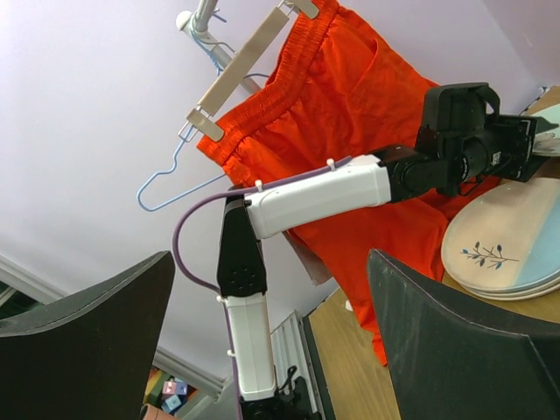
Q: Please report the distance between the lens and pixel column 312, row 255. (in centimetres) No need to be exact.
A: About 56 centimeters.
Q: Camera-to-pixel column 405, row 375 range, in centimetres? No need to be exact.
A: About 10 centimeters.
Q: how far behind pixel column 530, row 335, depth-wise, is pixel column 503, row 89, in centimetres? No need to be exact.
A: About 66 centimeters.
Q: Tell me how far into the scene pixel column 398, row 237 sits, measured from the camera. (in centimetres) No need to be exact.
A: About 60 centimeters.
Q: Give me the depth of pixel column 283, row 80. (in centimetres) No need to be exact.
A: About 51 centimeters.
Q: Compute the depth of pixel column 258, row 94 in camera coordinates. (in centimetres) No need to be exact.
A: About 50 centimeters.
Q: What's the straight distance from pixel column 530, row 335 over to pixel column 503, row 89, in centimetres? No need to be exact.
A: About 84 centimeters.
